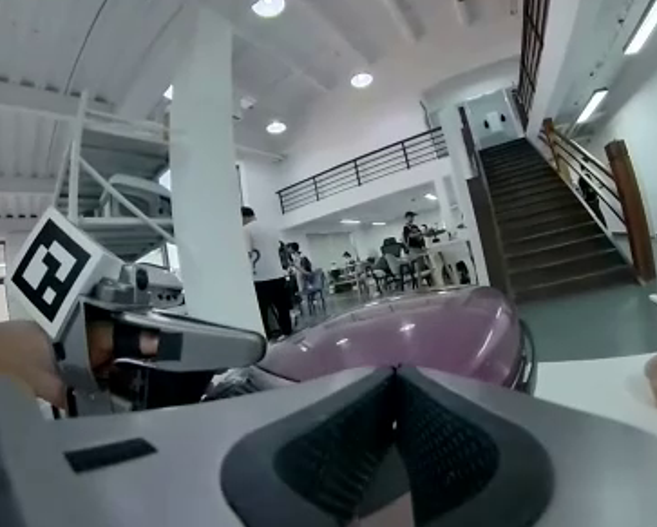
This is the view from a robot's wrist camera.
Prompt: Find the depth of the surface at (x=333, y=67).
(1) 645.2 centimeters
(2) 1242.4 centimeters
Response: 1

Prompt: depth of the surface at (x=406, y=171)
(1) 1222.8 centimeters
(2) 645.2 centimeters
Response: 2

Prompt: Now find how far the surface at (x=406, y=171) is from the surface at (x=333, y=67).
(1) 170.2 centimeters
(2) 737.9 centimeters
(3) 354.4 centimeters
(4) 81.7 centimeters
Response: 3

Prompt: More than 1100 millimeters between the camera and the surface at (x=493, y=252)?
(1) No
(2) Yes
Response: 2

